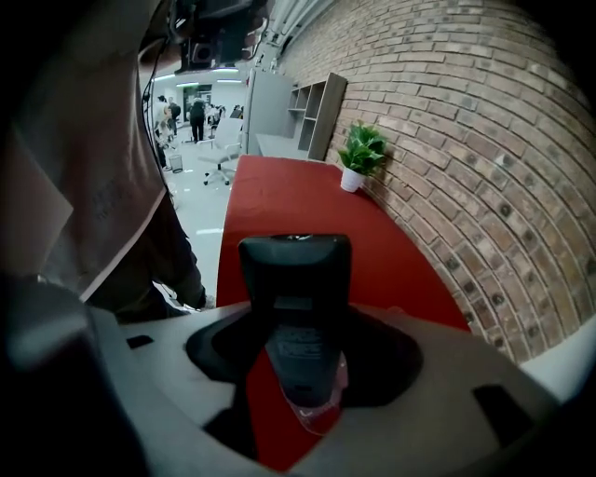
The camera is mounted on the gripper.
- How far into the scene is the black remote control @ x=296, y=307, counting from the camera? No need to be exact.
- 7cm.
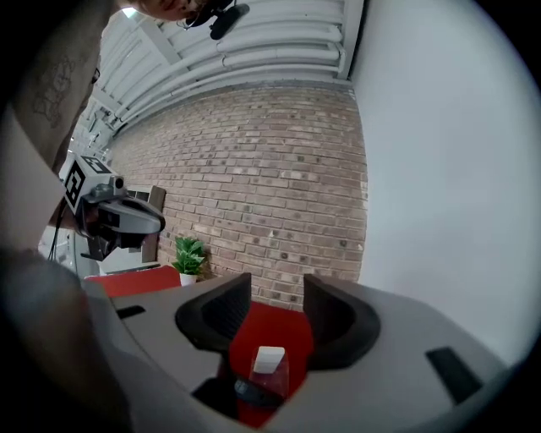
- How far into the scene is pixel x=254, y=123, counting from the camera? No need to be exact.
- 83cm.
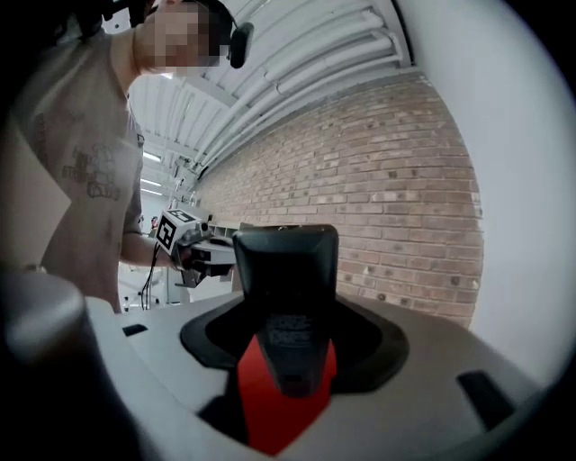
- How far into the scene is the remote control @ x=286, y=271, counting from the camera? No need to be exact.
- 7cm.
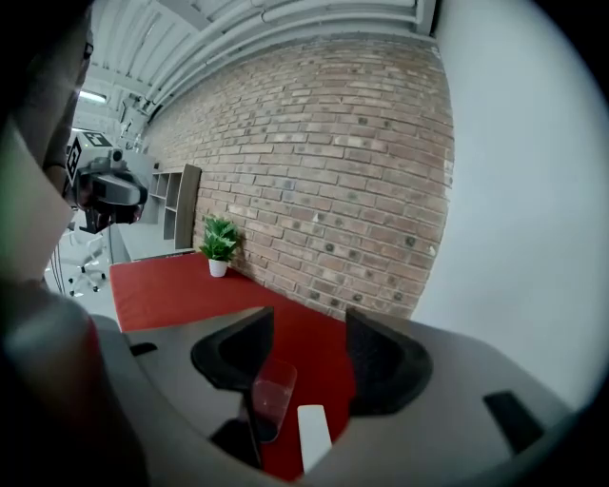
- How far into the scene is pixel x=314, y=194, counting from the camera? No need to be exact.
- 61cm.
